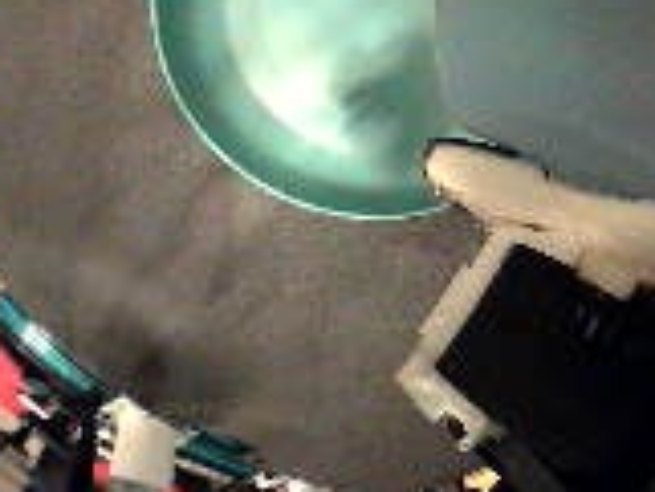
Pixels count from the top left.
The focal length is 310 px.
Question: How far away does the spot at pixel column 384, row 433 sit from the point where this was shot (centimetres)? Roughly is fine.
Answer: about 32 centimetres

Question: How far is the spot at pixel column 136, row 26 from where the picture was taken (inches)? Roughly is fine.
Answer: about 6 inches

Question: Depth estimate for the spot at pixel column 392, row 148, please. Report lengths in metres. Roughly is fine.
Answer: about 0.16 metres

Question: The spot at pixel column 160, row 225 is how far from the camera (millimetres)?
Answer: about 207 millimetres

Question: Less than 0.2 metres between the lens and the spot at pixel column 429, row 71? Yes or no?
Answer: yes

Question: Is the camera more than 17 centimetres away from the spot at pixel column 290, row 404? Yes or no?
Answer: yes

